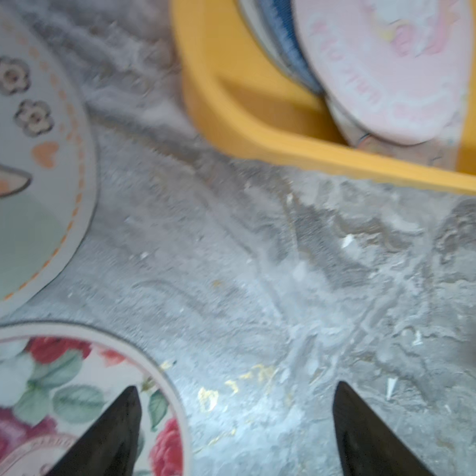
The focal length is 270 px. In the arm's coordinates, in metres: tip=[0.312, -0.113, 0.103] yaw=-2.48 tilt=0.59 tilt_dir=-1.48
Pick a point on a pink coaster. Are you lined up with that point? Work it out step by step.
Pink coaster: at (388, 52)
Going straight down, the gripper lands at: (193, 323)
Gap right in the picture ≈ 0.138 m
Gap up in the picture ≈ 0.182 m
Picture right, in the arm's axes = (cos(yaw), sin(yaw)) = (cos(-2.48), sin(-2.48)) = (-0.789, -0.614)
Picture up, in the arm's axes = (-sin(yaw), cos(yaw)) = (0.614, -0.789)
Move = gap right × picture right + gap up × picture up = 0.138 × (-0.789, -0.614) + 0.182 × (0.614, -0.789) = (0.003, -0.228) m
New position = tip + move = (0.312, -0.113) + (0.003, -0.228) = (0.315, -0.341) m
Distance to move = √(0.003² + (-0.228)²) = 0.228 m
Lined up (within 0.02 m)? 0.228 ≥ 0.02, so no
